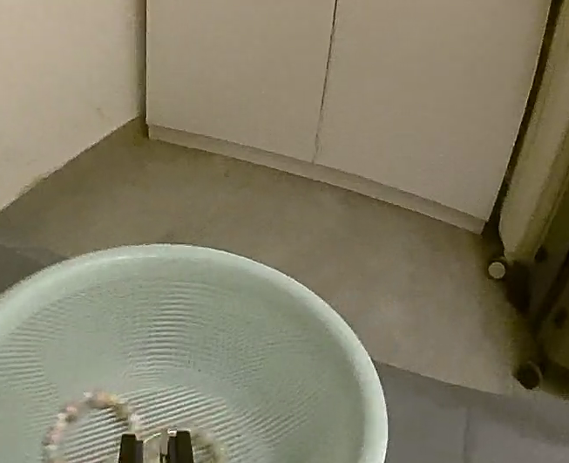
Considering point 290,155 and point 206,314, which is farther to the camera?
point 290,155

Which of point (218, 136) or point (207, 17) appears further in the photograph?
point (218, 136)

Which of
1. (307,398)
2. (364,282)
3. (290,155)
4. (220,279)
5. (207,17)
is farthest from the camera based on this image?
(290,155)

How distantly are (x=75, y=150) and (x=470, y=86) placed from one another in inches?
38.48

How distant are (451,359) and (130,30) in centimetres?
111.3

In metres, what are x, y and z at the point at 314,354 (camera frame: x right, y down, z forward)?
(0.016, 0.062, 0.270)

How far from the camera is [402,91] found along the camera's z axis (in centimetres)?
126.1

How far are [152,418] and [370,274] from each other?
0.919 m

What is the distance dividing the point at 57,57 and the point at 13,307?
1017 mm

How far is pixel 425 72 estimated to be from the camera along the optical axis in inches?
48.08

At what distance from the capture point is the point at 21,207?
1.119 meters

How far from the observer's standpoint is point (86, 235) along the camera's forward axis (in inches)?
43.85

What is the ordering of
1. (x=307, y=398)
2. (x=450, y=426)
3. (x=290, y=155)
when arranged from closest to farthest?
(x=307, y=398)
(x=450, y=426)
(x=290, y=155)

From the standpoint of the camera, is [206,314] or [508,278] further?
[508,278]

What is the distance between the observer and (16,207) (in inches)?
43.68

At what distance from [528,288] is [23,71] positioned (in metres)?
1.166

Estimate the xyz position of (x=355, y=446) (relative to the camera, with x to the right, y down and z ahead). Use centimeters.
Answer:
(3.4, 9.0, 21.6)

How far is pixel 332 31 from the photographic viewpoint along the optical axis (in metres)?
1.240

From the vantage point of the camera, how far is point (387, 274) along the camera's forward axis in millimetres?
1173

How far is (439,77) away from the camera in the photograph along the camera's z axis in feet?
3.986

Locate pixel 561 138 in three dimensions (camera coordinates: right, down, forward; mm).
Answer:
(587, -211, 1006)

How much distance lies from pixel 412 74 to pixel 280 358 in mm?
1096

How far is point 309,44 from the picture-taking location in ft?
4.174
